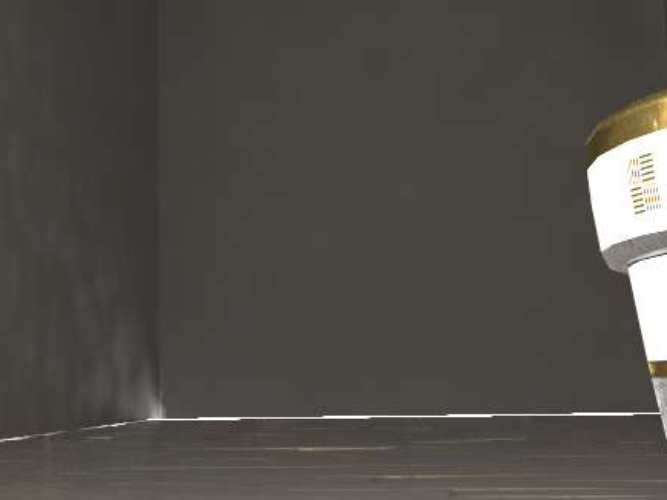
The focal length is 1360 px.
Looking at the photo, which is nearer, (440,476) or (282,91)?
(440,476)

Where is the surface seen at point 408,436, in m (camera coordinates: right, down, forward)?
(0.25, 0.63, 4.59)

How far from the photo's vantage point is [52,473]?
3021mm

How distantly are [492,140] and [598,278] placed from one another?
883mm

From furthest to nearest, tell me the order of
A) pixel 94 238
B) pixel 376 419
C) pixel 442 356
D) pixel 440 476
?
1. pixel 442 356
2. pixel 376 419
3. pixel 94 238
4. pixel 440 476

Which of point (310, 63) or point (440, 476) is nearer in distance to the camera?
point (440, 476)

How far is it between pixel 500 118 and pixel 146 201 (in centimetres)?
186

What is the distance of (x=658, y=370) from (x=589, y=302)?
646 centimetres

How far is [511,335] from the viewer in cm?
686

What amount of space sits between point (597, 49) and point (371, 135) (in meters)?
1.23

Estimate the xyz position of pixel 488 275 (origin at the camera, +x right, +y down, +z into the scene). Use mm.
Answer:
(786, 129, 6895)

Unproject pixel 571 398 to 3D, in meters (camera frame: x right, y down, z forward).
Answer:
(1.19, 0.74, 6.79)

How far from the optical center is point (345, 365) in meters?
6.94

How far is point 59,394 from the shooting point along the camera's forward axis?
17.6 feet

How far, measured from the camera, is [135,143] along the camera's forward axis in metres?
6.68

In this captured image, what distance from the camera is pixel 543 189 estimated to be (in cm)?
690

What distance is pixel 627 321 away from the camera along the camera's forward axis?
22.3ft

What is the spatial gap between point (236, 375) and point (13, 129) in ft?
7.95

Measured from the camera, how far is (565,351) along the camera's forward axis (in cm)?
682

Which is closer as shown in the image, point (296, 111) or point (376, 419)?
point (376, 419)

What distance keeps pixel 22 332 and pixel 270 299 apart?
2.20 m

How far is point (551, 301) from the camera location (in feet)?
22.5

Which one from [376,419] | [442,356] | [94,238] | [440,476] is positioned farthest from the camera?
[442,356]
